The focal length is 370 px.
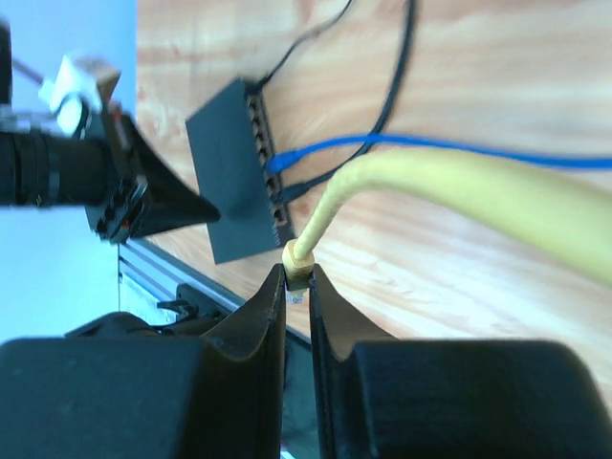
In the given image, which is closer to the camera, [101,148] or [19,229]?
[101,148]

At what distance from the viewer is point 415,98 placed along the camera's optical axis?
0.801 feet

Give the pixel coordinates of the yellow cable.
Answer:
[459,186]

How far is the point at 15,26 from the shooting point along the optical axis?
1.469 feet

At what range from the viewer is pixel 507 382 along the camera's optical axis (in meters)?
0.03

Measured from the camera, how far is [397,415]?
0.03 meters

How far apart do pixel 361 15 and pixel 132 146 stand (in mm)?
203

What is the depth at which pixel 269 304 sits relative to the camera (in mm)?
102

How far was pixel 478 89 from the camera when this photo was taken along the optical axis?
0.22 meters

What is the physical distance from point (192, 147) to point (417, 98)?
24.1 cm

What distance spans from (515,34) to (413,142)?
79 millimetres

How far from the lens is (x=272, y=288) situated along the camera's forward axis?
118 mm

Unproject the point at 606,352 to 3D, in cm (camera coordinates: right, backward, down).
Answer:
(15.7, -18.8, 6.4)

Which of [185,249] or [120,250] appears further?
[120,250]

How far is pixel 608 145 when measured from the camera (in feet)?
0.59

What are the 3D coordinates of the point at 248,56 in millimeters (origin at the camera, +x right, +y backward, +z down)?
(-51, -354, -164)

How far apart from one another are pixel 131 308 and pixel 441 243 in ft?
1.75

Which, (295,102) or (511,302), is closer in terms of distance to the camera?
(511,302)

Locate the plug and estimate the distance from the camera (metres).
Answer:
(297,269), 0.134 metres
